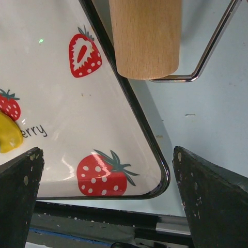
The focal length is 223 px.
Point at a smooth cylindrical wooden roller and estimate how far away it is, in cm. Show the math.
Position in the image: (145, 36)
Opposite edges: (112, 39), (180, 39)
Span in pixels = 180 - 112 = 68 px
Real span: about 3.9 cm
Depth = focal length * real span / span in pixels = 223 * 3.9 / 68 = 12.8 cm
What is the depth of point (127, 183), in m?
0.248
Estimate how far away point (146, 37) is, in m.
0.119
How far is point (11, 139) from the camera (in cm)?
27.5
